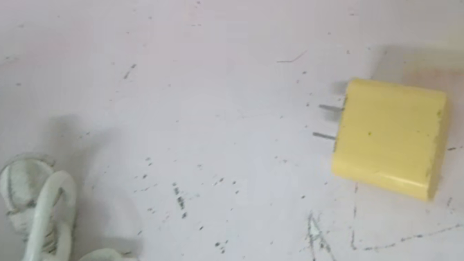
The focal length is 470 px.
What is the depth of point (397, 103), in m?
0.191
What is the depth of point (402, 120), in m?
0.189
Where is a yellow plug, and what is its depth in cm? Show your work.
Location: (396, 119)
Edges: (339, 126), (444, 148)
Span in the image = sqrt((444 - 339)**2 + (148 - 126)**2) = 107 px
Physical span ~ 4.3 cm
Distance = focal length * physical span / span in the image = 470 * 4.3 / 107 = 18.9 cm
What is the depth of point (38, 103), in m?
0.322
